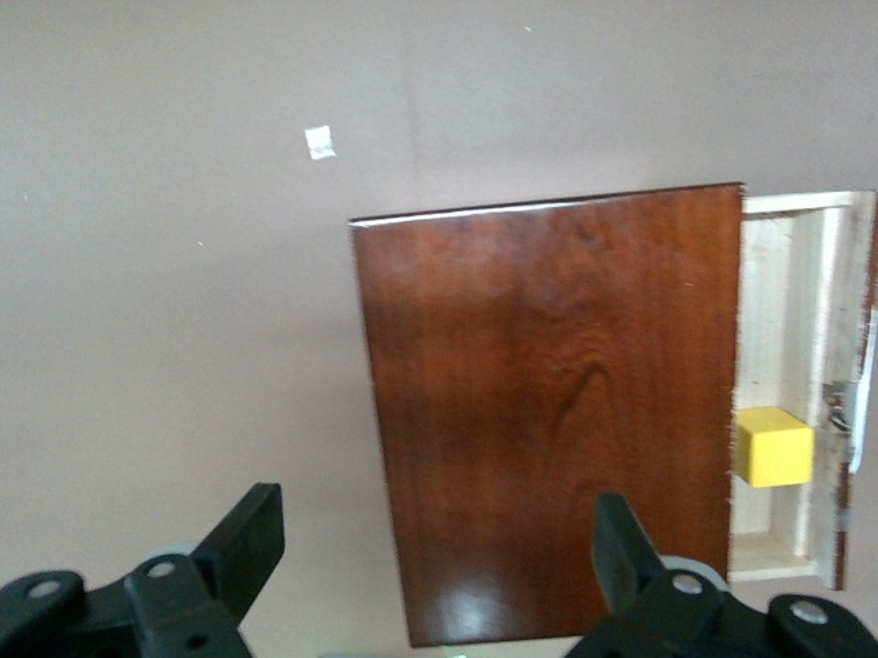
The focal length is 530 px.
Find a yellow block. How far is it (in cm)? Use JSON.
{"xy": [775, 444], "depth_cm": 42.4}
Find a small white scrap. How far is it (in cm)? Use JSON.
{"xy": [318, 137], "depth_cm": 52.6}
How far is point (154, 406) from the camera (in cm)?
59.9
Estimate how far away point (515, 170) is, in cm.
53.2
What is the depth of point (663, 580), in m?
0.107
